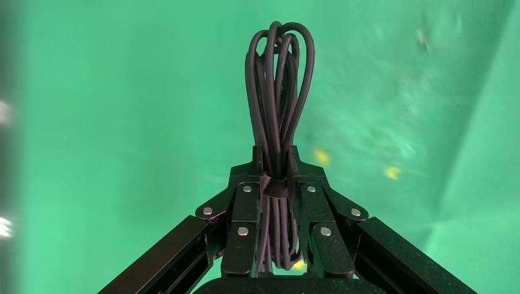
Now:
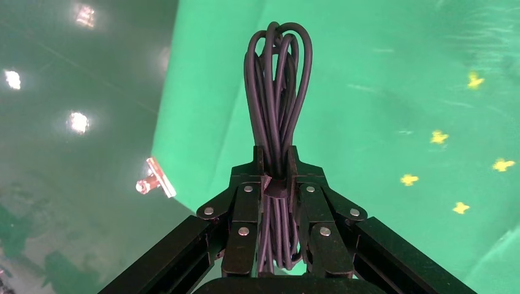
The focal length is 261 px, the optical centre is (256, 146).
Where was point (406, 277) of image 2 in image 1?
on the gripper
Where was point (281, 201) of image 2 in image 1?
moved
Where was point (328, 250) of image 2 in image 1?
on the gripper
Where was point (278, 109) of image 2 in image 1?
moved
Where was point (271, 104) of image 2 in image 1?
moved
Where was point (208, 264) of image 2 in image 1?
on the gripper
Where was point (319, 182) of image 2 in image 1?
on the gripper
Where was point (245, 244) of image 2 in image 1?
on the gripper
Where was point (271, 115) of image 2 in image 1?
moved
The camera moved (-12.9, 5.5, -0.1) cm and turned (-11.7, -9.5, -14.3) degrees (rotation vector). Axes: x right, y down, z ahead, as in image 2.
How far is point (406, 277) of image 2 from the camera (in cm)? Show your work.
In image 1: it moves with the camera, so can't triangulate
Depth by eye ≈ 8.1 cm
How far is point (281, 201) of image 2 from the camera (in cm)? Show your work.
In image 1: it moved, so can't triangulate
Depth by eye ≈ 15.4 cm
